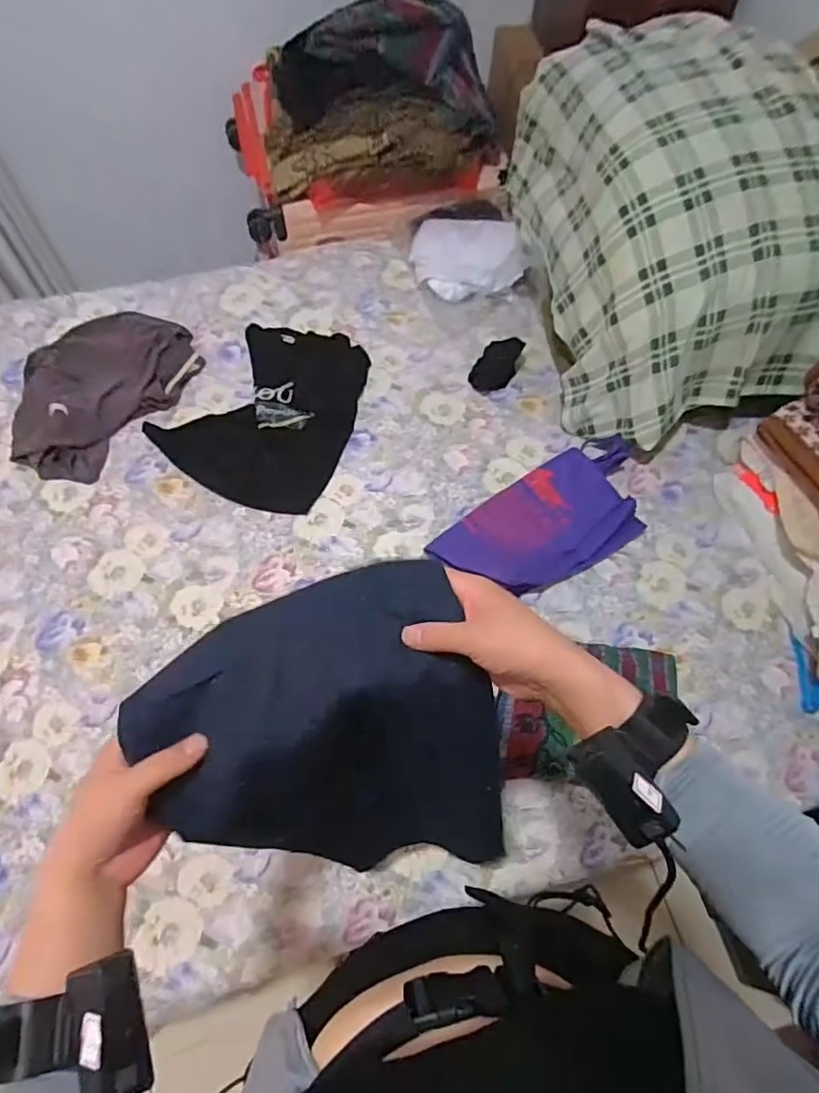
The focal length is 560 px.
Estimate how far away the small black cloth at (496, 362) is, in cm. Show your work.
Opposite edges: (517, 338), (477, 392)
True size ≈ 15.2 cm
Size in pixels = sqrt((517 - 477)^2 + (392 - 338)^2) = 67 px
Distance from the camera = focal length * true size / size in pixels = 560 * 15.2 / 67 = 127.0 cm
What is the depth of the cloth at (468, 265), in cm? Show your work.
Opposite edges: (408, 258), (527, 259)
True size ≈ 28.5 cm
Size in pixels = sqrt((527 - 408)^2 + (259 - 258)^2) = 119 px
Distance from the camera = focal length * true size / size in pixels = 560 * 28.5 / 119 = 134.1 cm
